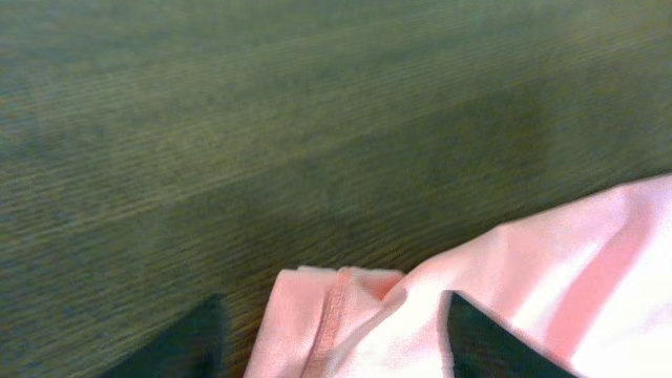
measured distance the surface at (x=100, y=239) to the surface at (x=372, y=123) = 128 mm
viewer distance to the surface at (x=70, y=156) = 135 mm
the surface at (x=17, y=349) camera depth = 116 mm
estimated 3D distance, the surface at (x=17, y=349) to the surface at (x=583, y=216) = 252 mm
closest to lens, the surface at (x=583, y=216) or the surface at (x=100, y=239) = the surface at (x=100, y=239)
